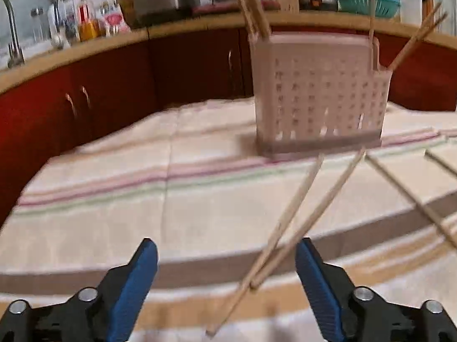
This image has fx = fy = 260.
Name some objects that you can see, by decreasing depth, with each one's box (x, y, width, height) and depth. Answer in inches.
- pink plastic basket: [251, 33, 141, 122], 10.4 in
- wooden chopstick: [250, 148, 116, 142], 9.7 in

